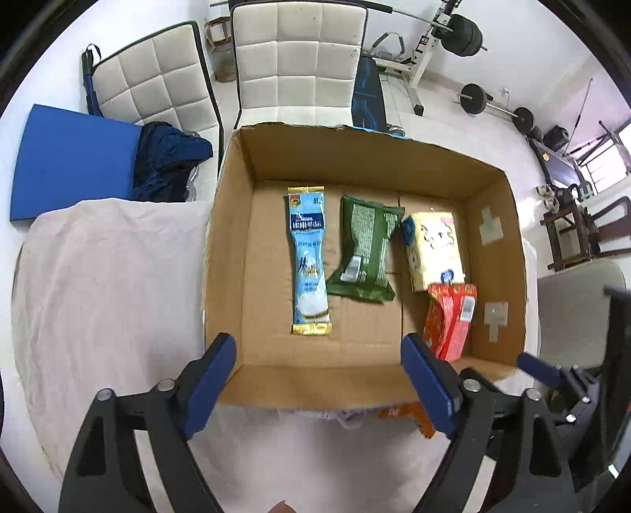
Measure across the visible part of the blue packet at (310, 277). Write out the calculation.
True size ≈ 17.4 cm
Edges: (307, 187), (312, 334)
Size in the image = √((312 − 307)² + (334 − 187)²) = 147 px
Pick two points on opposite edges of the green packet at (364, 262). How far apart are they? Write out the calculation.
True size ≈ 12.2 cm
Edges: (358, 299), (375, 202)
Size in the image = √((375 − 358)² + (299 − 202)²) = 98 px
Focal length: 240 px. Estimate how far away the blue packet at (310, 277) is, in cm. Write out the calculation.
Depth = focal length × true size ÷ size in the image = 240 × 17.4 ÷ 147 = 28.4 cm
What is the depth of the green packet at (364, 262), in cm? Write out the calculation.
Depth = focal length × true size ÷ size in the image = 240 × 12.2 ÷ 98 = 29.9 cm
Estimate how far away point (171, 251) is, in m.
0.280
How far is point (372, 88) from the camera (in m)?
1.082
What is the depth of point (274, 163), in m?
0.265
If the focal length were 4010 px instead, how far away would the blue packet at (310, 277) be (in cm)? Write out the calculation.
Depth = focal length × true size ÷ size in the image = 4010 × 17.4 ÷ 147 = 474.7 cm
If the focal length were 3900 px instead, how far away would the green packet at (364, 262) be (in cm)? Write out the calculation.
Depth = focal length × true size ÷ size in the image = 3900 × 12.2 ÷ 98 = 485.5 cm
